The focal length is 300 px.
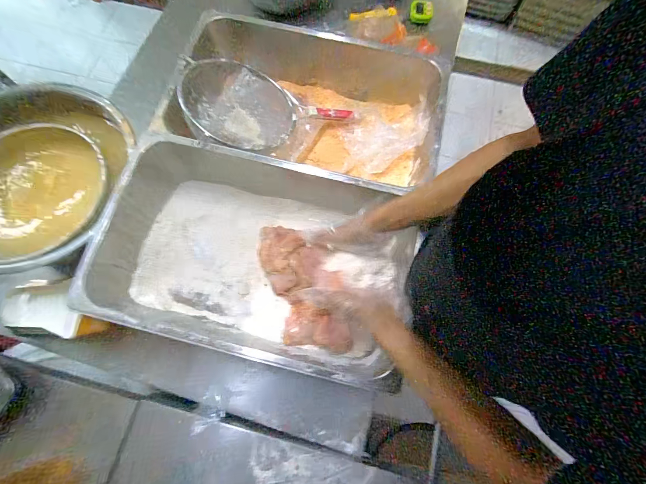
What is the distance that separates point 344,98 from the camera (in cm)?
75.7

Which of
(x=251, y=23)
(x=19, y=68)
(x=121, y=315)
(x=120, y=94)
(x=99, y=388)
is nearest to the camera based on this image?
(x=121, y=315)

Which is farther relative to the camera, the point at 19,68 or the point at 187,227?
the point at 19,68

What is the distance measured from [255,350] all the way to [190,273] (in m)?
0.257

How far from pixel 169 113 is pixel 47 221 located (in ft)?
1.014

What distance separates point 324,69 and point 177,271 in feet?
1.832

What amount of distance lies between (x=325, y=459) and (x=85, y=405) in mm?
450

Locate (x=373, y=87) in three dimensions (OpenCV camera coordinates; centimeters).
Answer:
(12.2, -37.3, 73.1)

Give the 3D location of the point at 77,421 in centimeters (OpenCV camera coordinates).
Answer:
(-43.8, 32.2, 54.1)

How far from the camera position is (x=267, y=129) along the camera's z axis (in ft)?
2.256

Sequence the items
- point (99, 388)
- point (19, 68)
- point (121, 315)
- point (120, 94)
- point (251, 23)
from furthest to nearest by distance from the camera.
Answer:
point (19, 68) > point (120, 94) > point (251, 23) > point (99, 388) > point (121, 315)

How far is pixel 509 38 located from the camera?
6.097 feet

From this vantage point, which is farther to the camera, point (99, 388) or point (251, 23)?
point (251, 23)

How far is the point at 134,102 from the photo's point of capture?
0.951 metres

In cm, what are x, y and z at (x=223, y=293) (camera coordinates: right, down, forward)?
(-20.4, 10.5, 61.9)

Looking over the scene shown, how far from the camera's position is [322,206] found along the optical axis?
0.653 metres

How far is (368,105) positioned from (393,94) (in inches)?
2.63

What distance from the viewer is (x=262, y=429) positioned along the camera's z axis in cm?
54.2

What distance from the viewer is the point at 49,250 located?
1.680ft

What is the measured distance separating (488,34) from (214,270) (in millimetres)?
2191

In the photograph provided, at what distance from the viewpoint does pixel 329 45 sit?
647mm

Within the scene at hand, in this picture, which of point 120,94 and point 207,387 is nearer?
point 207,387

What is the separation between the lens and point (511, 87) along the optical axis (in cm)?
169.9
